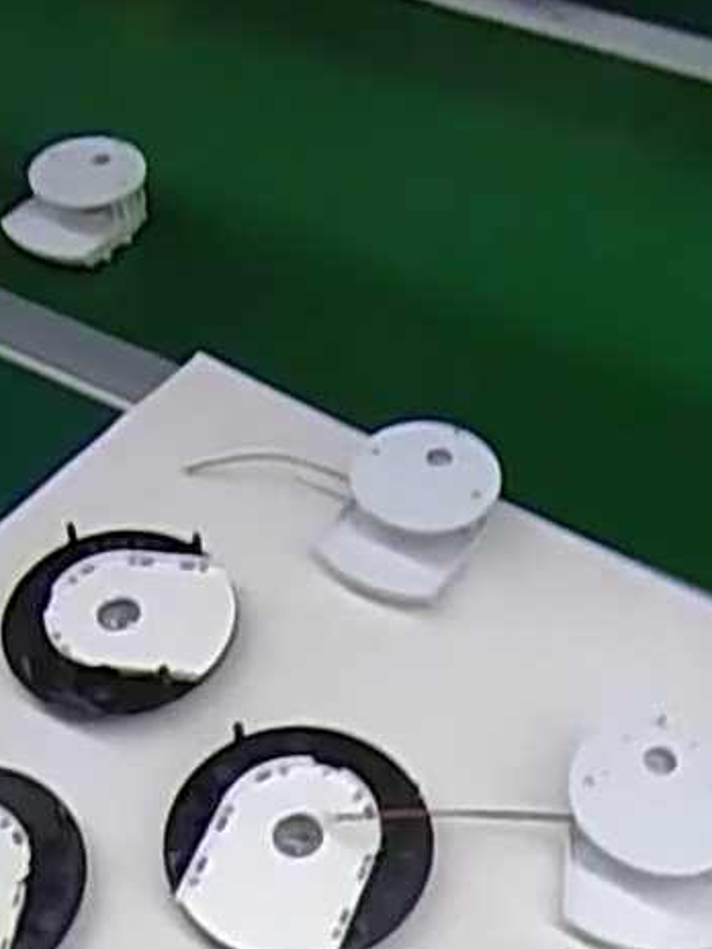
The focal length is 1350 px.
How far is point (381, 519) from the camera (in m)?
0.591
